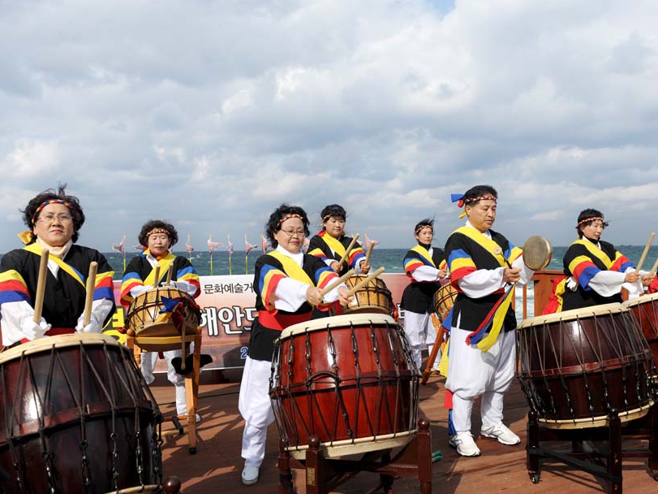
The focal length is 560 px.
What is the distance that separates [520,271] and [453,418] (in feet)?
3.41

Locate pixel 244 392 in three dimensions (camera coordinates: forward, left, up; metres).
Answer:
(3.24, 0.48, -0.83)

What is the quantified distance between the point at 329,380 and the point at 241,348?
400 cm

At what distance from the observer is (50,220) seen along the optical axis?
8.81 feet

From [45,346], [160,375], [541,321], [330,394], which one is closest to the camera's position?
[45,346]

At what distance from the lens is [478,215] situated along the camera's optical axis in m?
3.42

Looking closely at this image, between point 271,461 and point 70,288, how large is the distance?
1.58 m

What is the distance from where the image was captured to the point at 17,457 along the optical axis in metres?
1.67

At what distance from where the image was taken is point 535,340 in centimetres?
285

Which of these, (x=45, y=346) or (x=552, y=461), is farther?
(x=552, y=461)

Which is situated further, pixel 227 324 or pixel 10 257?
pixel 227 324

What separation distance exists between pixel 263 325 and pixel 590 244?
265 cm

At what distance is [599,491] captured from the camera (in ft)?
8.93

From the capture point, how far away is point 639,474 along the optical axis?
9.49 feet

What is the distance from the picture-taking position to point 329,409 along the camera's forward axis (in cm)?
231

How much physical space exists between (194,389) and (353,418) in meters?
1.89

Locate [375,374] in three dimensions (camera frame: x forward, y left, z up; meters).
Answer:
(2.33, -0.19, -0.53)

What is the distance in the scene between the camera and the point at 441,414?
14.4 ft

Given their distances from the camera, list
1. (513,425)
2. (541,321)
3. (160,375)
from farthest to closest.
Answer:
(160,375)
(513,425)
(541,321)

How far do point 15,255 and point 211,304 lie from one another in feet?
12.4

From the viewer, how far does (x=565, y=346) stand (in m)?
2.72

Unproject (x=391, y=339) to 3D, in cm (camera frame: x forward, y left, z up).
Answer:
(246, -28, -41)

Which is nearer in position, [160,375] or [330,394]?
[330,394]
